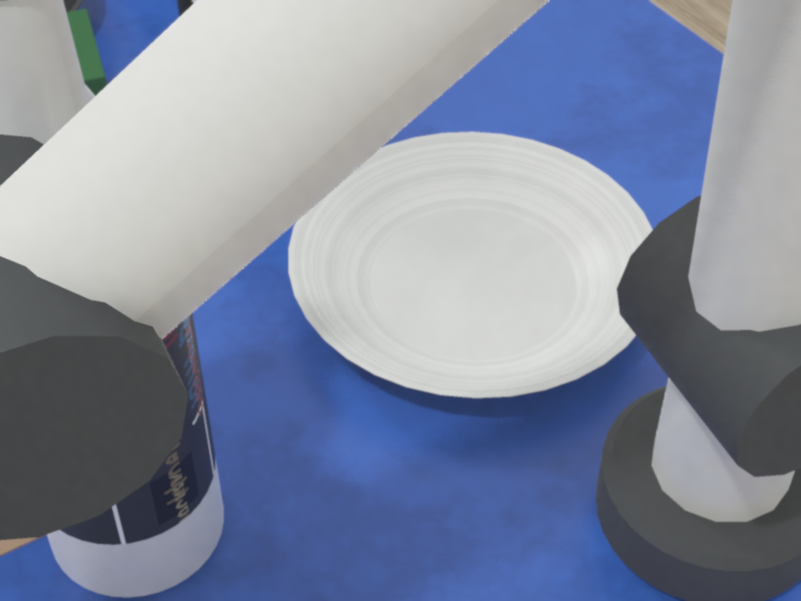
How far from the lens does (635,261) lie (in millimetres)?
535

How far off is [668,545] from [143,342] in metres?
0.295

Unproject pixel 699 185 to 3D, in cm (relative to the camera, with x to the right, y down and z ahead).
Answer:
(16.4, -6.3, 76.9)

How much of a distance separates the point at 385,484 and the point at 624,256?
0.176 metres

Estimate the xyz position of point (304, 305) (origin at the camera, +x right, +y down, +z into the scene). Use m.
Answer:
(-0.046, 0.003, 0.674)

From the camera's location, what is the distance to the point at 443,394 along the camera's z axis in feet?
2.090

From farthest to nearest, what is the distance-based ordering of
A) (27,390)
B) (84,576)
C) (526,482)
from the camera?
(526,482) → (84,576) → (27,390)

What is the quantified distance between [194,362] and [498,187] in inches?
10.64

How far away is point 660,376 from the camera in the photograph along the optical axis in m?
0.676

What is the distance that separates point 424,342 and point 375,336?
0.024 m

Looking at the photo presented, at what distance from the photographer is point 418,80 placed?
338 mm

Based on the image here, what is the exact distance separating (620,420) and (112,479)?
0.294 metres

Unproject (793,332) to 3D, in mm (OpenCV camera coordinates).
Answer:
(136, 11, 486)

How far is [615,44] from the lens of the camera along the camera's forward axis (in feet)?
2.805

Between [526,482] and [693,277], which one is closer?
[693,277]

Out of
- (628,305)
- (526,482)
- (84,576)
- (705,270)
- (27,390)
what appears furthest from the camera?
(526,482)

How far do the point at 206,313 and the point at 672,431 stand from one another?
0.832 ft

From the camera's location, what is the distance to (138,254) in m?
0.345

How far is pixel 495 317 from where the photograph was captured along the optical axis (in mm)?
697

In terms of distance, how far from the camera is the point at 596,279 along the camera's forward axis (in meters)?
0.709

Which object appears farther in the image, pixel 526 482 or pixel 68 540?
pixel 526 482

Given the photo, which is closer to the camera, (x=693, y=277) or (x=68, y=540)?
(x=693, y=277)

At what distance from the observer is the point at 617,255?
0.711 meters
